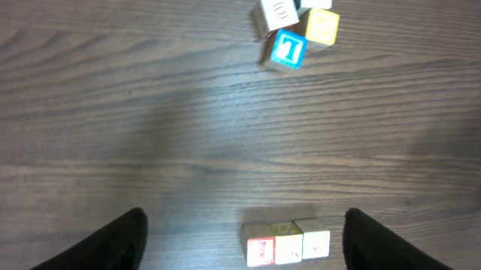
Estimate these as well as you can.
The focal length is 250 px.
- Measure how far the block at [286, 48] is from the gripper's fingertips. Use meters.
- 0.181 m
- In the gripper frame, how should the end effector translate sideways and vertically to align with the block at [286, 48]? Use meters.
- right 0.043 m, up 0.045 m
